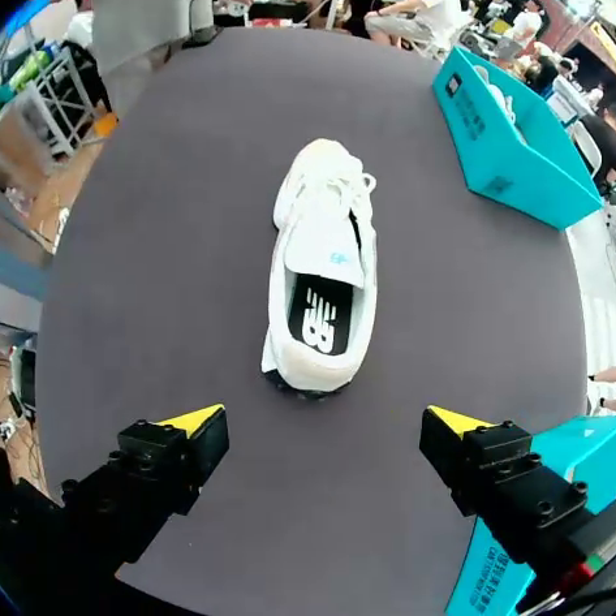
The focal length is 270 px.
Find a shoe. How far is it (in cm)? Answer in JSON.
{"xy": [323, 271], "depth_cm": 20.6}
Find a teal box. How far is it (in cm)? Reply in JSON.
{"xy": [529, 167], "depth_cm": 29.2}
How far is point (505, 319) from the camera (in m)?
0.347
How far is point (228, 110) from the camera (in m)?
0.344
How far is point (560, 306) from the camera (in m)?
0.384
